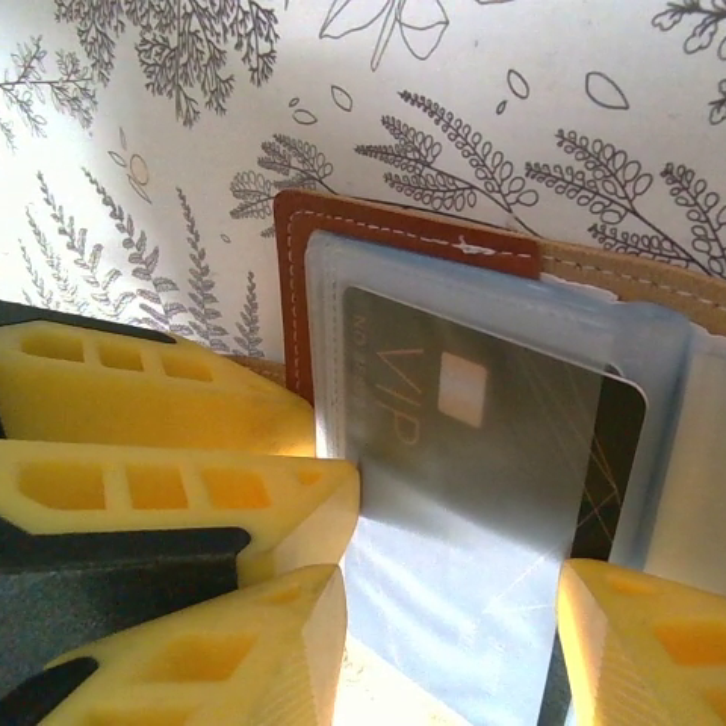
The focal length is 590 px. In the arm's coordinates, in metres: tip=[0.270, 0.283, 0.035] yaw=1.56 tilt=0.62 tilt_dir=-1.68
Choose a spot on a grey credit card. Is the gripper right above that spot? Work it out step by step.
Grey credit card: pixel (459, 439)
Spot straight below the gripper: (494, 546)
Error right in the picture ≈ -0.008 m
Error up in the picture ≈ 0.018 m
Picture right, in the arm's axes = (cos(yaw), sin(yaw)) = (cos(1.56), sin(1.56)) = (0.011, 1.000)
Picture up, in the arm's axes = (-sin(yaw), cos(yaw)) = (-1.000, 0.011)
Move = error right × picture right + error up × picture up = -0.008 × (0.011, 1.000) + 0.018 × (-1.000, 0.011) = (-0.018, -0.008) m
Goal = tip + move = (0.270, 0.283) + (-0.018, -0.008) = (0.252, 0.275) m
Length of the move = √((-0.018)² + (-0.008)²) = 0.01970 m
Lined up (within 0.02 m)? 0.01970 < 0.02, so yes
